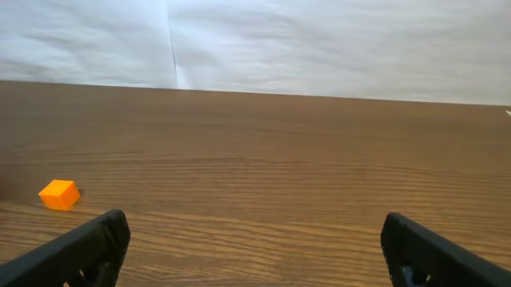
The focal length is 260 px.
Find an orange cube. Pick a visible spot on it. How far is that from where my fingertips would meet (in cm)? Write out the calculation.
Where the fingertips would meet: pixel (255, 226), depth ≈ 9.9 cm
Orange cube: pixel (59, 194), depth ≈ 31.2 cm
Forward = object depth - fingertip depth = 31.2 - 9.9 = 21.3 cm
Right of the fingertips ≈ -23.5 cm
Down from the fingertips ≈ 2.7 cm
Distance = √(forward² + right² + down²) = √(21.3² + (-23.5)² + 2.7²) = 31.8 cm
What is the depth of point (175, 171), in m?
0.39
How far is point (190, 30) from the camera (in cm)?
56.8
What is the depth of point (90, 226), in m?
0.08
